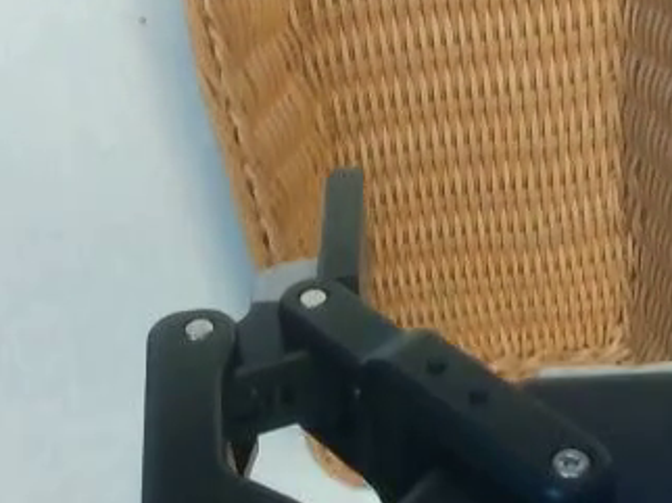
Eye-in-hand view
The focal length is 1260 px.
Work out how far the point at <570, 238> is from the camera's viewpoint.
0.596 m
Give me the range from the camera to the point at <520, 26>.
0.533 m
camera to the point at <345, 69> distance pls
0.549 m
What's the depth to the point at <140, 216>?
0.610 m
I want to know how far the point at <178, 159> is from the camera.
0.590 m
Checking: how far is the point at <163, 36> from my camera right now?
0.554 m
